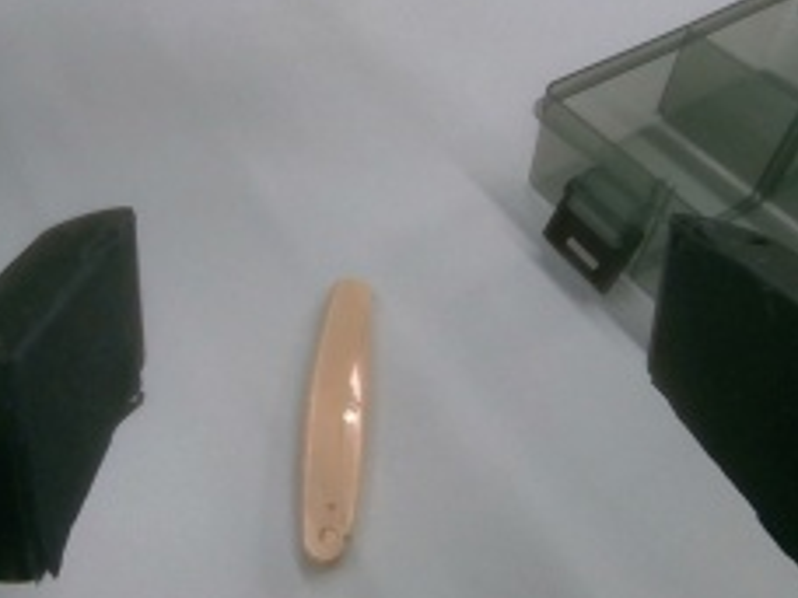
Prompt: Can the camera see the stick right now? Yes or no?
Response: Yes.

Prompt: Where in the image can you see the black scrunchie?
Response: No black scrunchie in this image.

